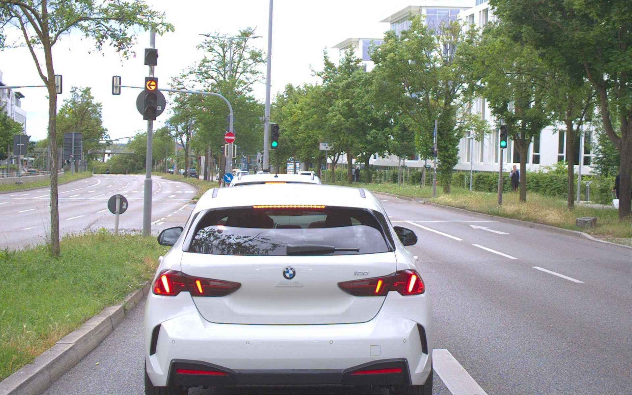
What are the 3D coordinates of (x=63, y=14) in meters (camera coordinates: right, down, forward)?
(-3.54, -2.51, 15.93)

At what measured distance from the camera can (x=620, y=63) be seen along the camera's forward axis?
111ft

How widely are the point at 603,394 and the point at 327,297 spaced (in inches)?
105

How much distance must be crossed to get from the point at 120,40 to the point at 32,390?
8.52 metres

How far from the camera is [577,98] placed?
3936 centimetres

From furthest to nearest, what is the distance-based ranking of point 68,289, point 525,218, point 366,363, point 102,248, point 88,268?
point 525,218 → point 102,248 → point 88,268 → point 68,289 → point 366,363

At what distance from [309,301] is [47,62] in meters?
10.1

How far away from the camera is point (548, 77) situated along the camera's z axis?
3899 centimetres

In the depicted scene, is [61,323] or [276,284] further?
[61,323]

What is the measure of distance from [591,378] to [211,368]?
3552 millimetres

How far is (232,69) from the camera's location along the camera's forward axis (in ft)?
250

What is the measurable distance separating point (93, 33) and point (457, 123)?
163ft

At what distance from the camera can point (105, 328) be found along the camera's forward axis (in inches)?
408

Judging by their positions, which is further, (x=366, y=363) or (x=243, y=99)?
(x=243, y=99)

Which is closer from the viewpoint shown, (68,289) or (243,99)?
(68,289)

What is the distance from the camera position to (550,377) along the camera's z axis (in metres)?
8.83

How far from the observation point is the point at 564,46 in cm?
3377

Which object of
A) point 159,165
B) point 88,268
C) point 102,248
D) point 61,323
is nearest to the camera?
point 61,323

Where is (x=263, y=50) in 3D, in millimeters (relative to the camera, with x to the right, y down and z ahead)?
(-3484, -9771, 77772)

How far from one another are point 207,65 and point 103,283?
2626 inches

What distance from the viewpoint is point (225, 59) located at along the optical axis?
7960cm

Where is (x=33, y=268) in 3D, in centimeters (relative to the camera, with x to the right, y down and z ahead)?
(-364, 97, 1465)

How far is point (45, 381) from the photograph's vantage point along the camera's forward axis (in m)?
7.79
